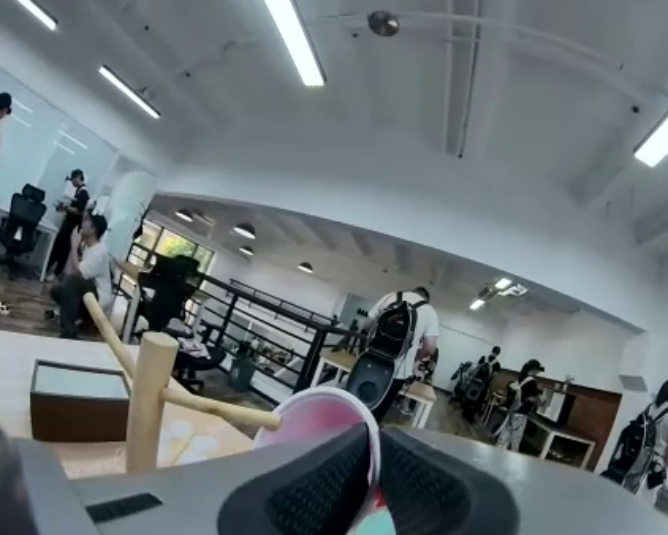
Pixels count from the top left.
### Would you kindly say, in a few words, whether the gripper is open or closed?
Nearly closed, gripping a rim

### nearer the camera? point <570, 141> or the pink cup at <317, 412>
The pink cup at <317, 412>

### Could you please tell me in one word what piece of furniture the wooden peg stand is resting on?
Table

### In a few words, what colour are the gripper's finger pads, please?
Dark grey or black

